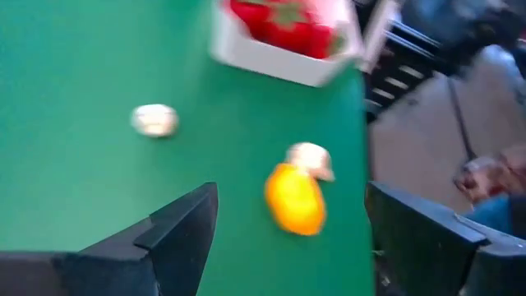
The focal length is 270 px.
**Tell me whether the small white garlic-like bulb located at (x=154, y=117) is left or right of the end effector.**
left

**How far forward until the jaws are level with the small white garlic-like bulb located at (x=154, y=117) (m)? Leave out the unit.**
0.176

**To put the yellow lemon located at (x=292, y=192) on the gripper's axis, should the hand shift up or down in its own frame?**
down

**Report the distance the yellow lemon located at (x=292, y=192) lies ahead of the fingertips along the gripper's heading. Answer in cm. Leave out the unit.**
15.0

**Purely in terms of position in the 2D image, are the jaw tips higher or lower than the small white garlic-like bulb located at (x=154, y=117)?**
lower

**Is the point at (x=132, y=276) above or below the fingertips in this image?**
below

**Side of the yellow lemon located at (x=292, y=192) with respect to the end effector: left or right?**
right

